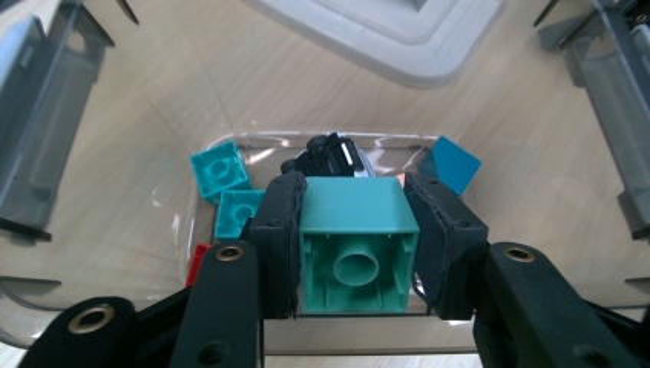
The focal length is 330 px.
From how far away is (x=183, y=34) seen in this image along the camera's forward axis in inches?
12.05

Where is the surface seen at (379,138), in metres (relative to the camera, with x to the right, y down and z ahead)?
(0.043, -0.036, 0.264)

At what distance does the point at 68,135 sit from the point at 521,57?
342 millimetres

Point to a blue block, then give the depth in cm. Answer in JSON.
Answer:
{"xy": [453, 164], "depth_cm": 21.6}

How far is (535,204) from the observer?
245 mm

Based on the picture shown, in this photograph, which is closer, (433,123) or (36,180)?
(36,180)

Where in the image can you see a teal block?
(354, 247)

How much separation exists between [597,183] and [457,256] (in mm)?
253

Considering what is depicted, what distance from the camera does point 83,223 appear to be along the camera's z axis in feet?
0.768

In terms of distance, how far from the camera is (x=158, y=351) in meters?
0.061

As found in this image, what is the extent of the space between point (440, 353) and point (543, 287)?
0.168 meters

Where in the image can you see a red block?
(196, 261)

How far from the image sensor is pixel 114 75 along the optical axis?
157 millimetres

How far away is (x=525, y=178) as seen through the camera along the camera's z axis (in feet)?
0.830

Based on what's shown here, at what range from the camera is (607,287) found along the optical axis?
22.2cm

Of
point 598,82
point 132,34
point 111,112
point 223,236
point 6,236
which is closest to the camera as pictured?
point 6,236

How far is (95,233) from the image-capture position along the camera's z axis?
0.231 meters

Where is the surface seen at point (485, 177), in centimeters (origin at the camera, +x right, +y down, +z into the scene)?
(12.2, -0.5, 25.4)

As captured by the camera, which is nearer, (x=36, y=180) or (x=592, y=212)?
(x=36, y=180)

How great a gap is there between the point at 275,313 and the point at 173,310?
0.85 inches
